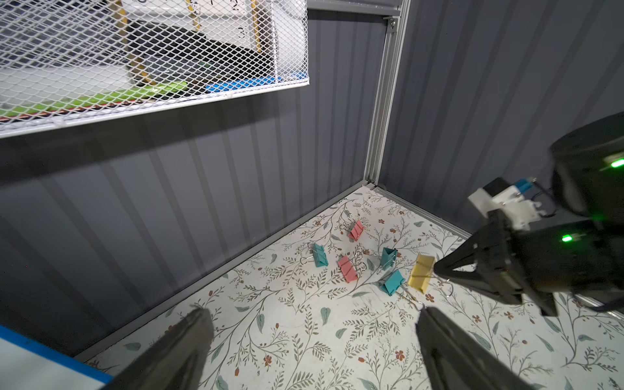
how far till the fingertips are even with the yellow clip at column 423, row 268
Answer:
Roughly 0.19 metres
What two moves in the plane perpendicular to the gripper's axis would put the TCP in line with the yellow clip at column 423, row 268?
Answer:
0.17 metres right / 0.16 metres down
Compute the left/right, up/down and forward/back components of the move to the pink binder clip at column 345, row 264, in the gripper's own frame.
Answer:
0.07 metres right / 0.26 metres down / 0.30 metres forward
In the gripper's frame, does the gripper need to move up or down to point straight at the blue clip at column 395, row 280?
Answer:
Down
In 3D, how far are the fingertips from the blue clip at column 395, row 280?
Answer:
Roughly 0.40 metres
